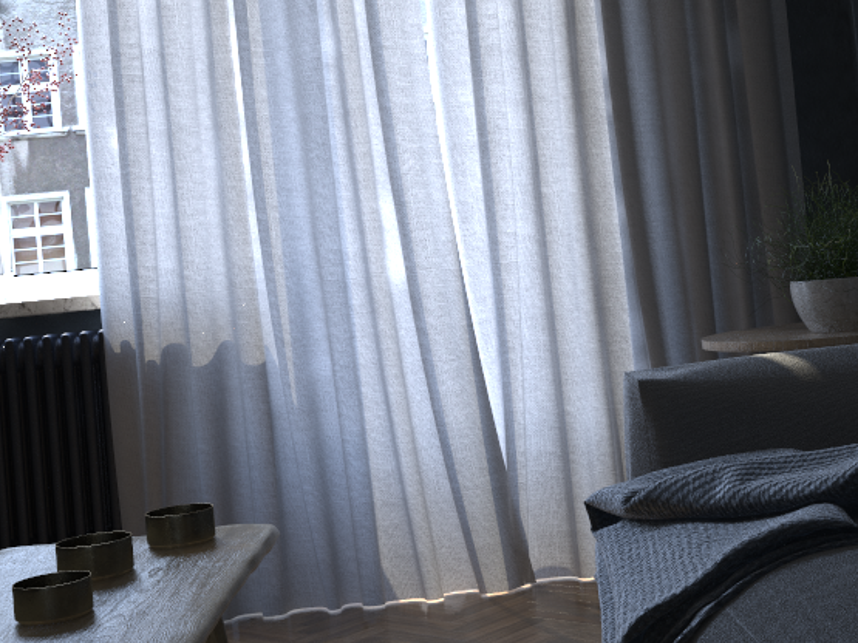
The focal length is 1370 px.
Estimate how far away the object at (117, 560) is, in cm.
130.5
